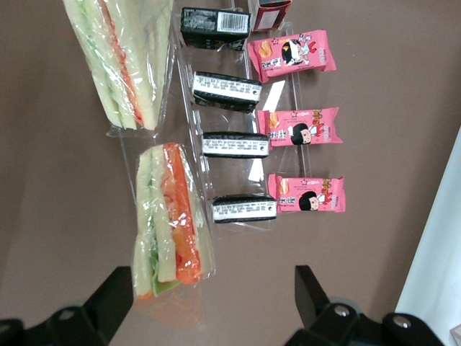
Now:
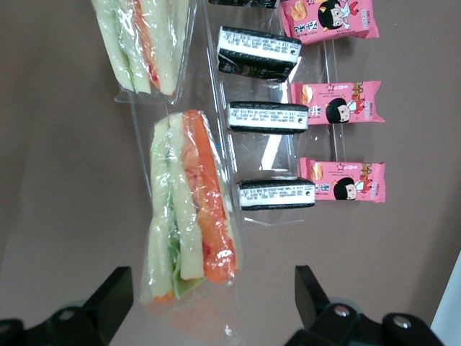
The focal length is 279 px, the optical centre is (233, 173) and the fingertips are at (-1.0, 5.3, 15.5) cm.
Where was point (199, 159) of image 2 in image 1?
[175, 186]
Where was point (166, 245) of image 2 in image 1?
[148, 256]
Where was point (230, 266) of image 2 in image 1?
[196, 271]
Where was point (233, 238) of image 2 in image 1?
[200, 249]
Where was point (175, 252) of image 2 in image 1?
[154, 261]
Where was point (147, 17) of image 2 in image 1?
[132, 77]
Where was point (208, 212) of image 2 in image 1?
[181, 229]
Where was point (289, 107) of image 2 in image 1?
[253, 137]
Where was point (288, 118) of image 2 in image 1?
[252, 146]
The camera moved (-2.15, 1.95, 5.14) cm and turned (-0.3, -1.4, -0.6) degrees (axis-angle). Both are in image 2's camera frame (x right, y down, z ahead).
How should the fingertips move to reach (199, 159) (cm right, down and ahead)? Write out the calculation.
Match in image 1: (175, 186)
Lens distortion: small
Corrected for the turn = (175, 186) rotated by (0.3, 1.4, 0.6) degrees = (182, 184)
Shift in y = 184 − 159 = 25 px
Pixels from centre = 184 − 173 = 11 px
Depth = (focal length × move down − pixels from centre × move ahead) ÷ shift = (279 × 1.95 − 11 × 5.14) ÷ 25 = (544.05 − 56.54) ÷ 25 = 487.51 ÷ 25 = 19.5 cm
Right of the camera = (x − centre x) × depth ÷ focal length = (199 − 233) × 19.5 ÷ 279 = -2.4 cm
Down from the camera = (y − centre y) × depth ÷ focal length = (159 − 173) × 19.5 ÷ 279 = -1.0 cm
Offset = (right, down, depth) − fingertips = (-2.4, -1.0, 19.5) − (-1.0, 5.3, 15.5) = (-1.4, -6.3, 4.0) cm
Between the fingers? no
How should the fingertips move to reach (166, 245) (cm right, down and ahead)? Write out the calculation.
Match in image 1: (148, 256)
Lens distortion: small, but the parallax is too slight for a reliable depth
Depth ≈ 16.0 cm
Right of the camera = (x − centre x) × depth ÷ focal length = (166 − 233) × 16.0 ÷ 279 = -3.8 cm
Down from the camera = (y − centre y) × depth ÷ focal length = (245 − 173) × 16.0 ÷ 279 = 4.1 cm
Offset = (right, down, depth) − fingertips = (-3.8, 4.1, 16.0) − (-1.0, 5.3, 15.5) = (-2.8, -1.2, 0.5) cm
Between the fingers? maybe
